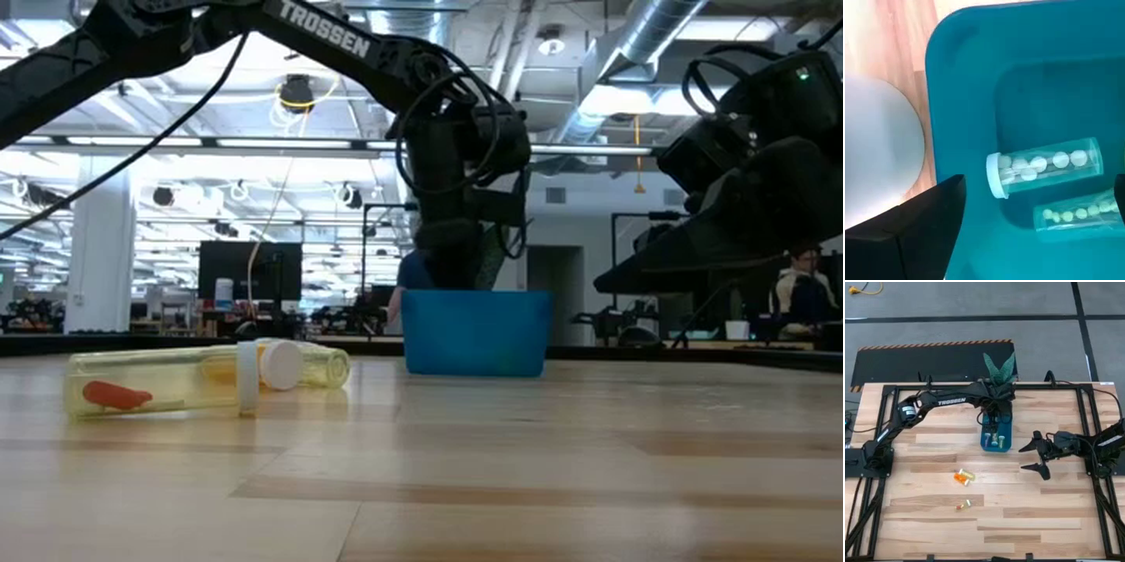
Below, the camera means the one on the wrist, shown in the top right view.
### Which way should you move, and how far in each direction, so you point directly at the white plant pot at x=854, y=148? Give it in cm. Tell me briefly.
Shift it 8.5 cm to the left and 1.4 cm up.

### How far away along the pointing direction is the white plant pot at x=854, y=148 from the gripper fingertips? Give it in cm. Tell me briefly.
It's 0.9 cm.

